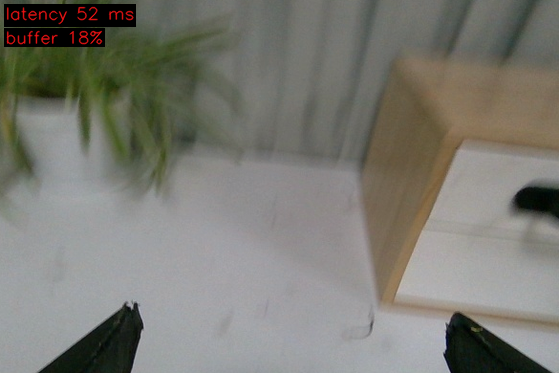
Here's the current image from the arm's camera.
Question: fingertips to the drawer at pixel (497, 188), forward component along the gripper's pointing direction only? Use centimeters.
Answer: 21.7 cm

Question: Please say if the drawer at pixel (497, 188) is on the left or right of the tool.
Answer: right

